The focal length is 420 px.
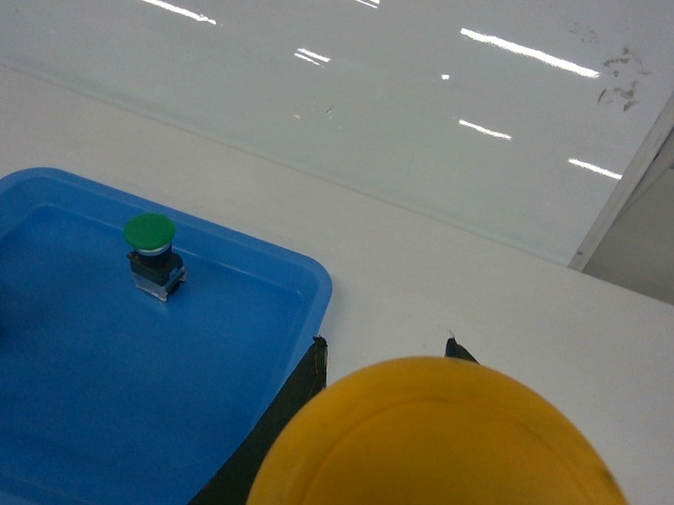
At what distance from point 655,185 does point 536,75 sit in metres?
0.194

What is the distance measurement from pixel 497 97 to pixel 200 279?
1.239ft

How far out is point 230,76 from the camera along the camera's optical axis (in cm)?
51.9

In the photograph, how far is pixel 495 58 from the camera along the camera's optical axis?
1.512 feet

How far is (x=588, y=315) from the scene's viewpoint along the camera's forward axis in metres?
0.479

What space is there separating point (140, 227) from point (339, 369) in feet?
0.650

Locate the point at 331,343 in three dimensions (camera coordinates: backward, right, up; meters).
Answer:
(-0.380, -0.011, -0.073)

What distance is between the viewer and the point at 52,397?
0.997ft

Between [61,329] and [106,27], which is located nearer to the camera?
[61,329]

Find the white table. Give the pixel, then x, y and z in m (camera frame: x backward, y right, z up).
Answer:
(474,274), at (-0.480, 0.148, -0.014)

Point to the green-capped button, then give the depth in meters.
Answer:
(151, 247), 0.319 meters

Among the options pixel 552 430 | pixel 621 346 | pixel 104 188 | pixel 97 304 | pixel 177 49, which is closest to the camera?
pixel 552 430

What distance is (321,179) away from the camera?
20.83 inches

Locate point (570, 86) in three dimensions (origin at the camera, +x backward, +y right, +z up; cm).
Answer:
(-46.3, 25.0, 19.4)

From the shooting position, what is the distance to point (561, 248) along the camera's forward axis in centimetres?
53.8

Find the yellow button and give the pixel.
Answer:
[437,443]

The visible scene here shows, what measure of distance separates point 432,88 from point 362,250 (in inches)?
8.06

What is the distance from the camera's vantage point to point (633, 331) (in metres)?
0.477

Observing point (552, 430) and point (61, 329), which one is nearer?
point (552, 430)

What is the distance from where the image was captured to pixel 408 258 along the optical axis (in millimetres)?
473
